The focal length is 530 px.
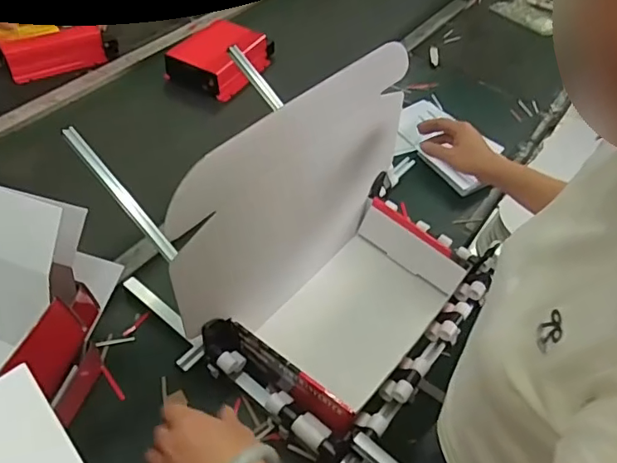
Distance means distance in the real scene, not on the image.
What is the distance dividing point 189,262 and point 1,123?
66.9 cm

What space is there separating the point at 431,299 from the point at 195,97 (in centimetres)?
65.2

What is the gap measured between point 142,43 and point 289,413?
0.893 metres

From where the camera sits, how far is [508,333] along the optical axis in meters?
0.407

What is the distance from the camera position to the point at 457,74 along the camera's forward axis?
1239 mm

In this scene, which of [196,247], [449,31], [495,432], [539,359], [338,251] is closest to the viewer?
[539,359]

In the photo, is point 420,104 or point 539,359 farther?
point 420,104

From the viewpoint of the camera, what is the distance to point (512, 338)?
1.306 feet

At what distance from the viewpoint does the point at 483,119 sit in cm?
123.6

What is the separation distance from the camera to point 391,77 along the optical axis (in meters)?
0.712

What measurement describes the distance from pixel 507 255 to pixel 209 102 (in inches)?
31.26

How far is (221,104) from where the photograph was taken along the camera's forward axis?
1110 millimetres

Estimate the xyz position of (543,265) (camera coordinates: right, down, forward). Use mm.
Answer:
(189, 28, 421)

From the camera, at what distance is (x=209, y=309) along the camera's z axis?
0.631 meters

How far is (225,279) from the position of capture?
2.074 ft

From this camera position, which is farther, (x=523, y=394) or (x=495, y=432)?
(x=495, y=432)

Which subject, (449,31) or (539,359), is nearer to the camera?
(539,359)

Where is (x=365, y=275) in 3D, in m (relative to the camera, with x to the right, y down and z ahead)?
(0.088, 0.069, 0.815)

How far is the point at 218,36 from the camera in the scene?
112.7cm

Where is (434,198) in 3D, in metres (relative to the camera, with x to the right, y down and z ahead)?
(0.247, -0.064, 1.024)

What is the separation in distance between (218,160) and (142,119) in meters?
0.636

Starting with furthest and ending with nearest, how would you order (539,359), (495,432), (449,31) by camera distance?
(449,31)
(495,432)
(539,359)

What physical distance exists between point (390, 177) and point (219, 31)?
1.717 ft
